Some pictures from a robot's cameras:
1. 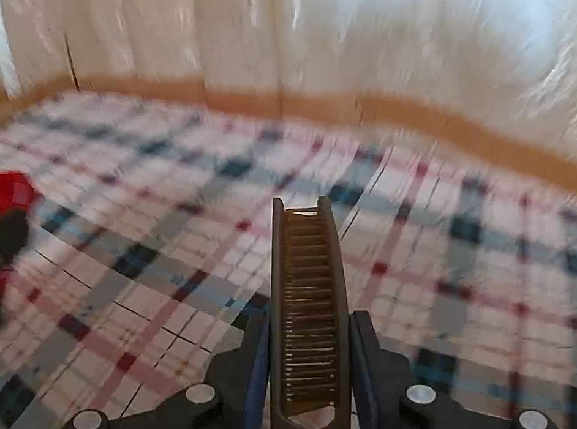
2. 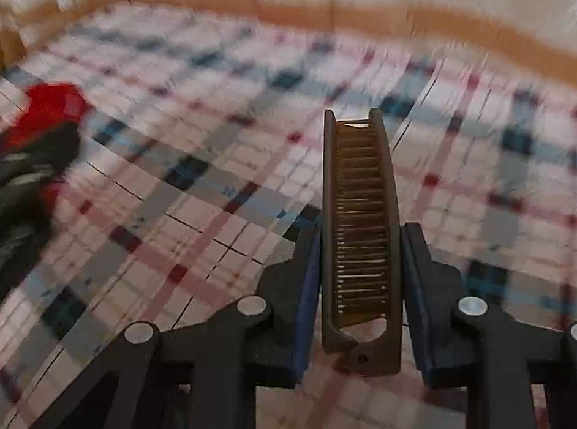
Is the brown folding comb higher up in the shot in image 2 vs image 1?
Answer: yes
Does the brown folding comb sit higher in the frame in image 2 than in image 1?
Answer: yes
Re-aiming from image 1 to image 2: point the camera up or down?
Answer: down
